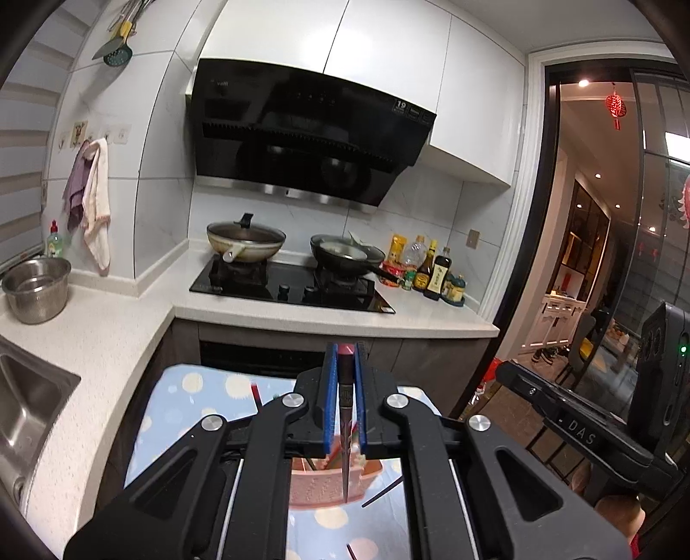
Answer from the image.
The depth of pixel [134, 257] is 60.9 cm.
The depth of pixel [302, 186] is 114.9 cm.
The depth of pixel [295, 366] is 87.6 cm.
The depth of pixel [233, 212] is 118.1 cm.
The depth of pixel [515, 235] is 103.7 cm.
